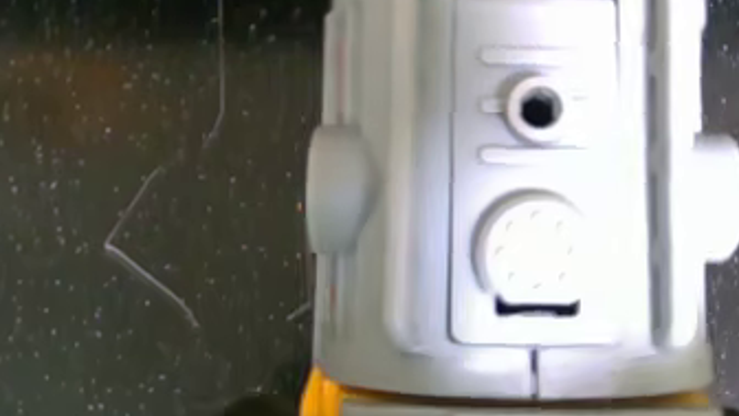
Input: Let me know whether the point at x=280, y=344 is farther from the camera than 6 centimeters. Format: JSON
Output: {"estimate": true}
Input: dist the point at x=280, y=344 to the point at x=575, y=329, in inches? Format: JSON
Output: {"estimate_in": 3.2}
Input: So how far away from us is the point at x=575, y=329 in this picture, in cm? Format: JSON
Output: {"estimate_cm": 7.0}
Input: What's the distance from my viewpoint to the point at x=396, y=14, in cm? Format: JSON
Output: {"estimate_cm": 7.5}
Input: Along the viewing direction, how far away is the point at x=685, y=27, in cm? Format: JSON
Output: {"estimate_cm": 7.4}
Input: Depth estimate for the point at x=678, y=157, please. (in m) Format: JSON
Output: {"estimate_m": 0.071}
